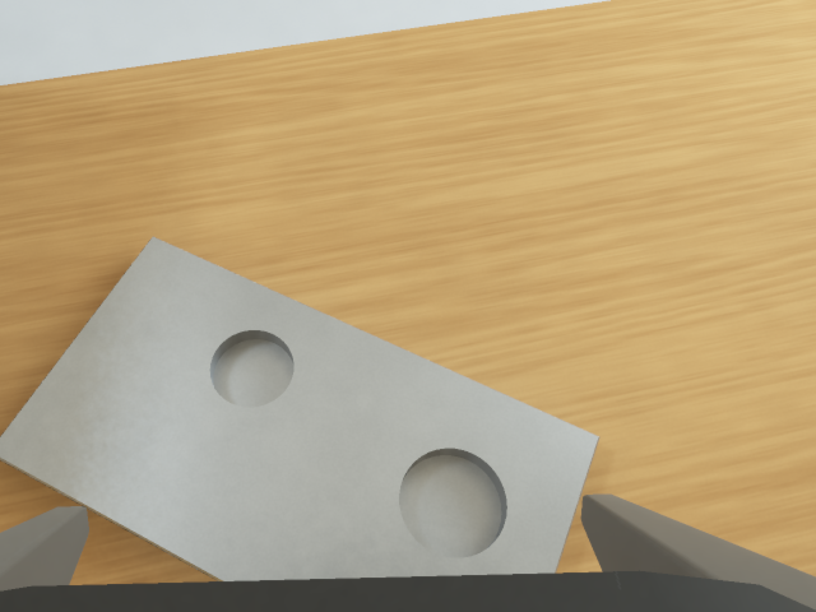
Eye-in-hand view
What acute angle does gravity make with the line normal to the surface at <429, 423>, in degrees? Approximately 0 deg.
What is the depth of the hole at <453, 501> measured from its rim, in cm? Approximately 0.7 cm.
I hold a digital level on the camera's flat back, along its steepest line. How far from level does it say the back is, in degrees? Approximately 29 deg.
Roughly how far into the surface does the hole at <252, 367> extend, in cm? Approximately 0.7 cm.
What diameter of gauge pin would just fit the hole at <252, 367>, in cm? Approximately 2.5 cm.
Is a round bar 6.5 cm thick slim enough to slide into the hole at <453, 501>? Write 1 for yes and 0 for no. 0
